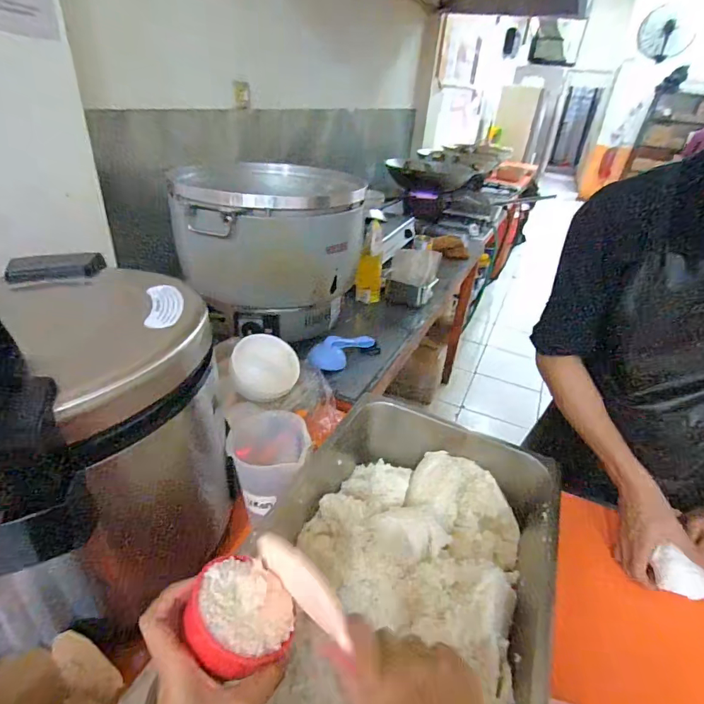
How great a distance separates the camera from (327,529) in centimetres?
59.1

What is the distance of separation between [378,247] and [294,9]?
6.154 ft

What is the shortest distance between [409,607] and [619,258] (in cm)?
61.9

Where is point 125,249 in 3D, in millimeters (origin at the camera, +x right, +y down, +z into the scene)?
(-580, -262, 1080)

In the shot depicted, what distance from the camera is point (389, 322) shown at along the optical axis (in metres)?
1.345

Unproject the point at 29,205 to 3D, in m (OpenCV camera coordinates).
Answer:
(-0.647, -0.295, 0.849)

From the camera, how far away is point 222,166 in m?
1.527

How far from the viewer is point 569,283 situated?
74.7 centimetres

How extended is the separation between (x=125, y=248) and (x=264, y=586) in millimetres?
996

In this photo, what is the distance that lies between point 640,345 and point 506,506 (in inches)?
13.77

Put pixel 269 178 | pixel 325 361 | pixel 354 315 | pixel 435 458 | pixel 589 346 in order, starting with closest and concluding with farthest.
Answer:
1. pixel 435 458
2. pixel 589 346
3. pixel 325 361
4. pixel 269 178
5. pixel 354 315

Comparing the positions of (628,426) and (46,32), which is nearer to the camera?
(628,426)

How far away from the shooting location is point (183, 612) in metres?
0.329

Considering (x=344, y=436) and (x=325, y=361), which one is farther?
(x=325, y=361)

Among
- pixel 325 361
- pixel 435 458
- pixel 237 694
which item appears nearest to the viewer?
pixel 237 694

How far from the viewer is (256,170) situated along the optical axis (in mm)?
1172

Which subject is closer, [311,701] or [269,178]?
[311,701]

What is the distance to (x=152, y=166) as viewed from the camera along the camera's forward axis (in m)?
1.179

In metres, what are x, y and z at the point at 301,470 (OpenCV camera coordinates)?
(-0.068, 0.160, 0.572)

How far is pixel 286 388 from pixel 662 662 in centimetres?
75.2

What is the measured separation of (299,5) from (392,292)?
1973 mm

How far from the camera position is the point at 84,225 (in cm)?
94.6

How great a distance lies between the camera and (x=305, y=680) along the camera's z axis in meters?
0.477
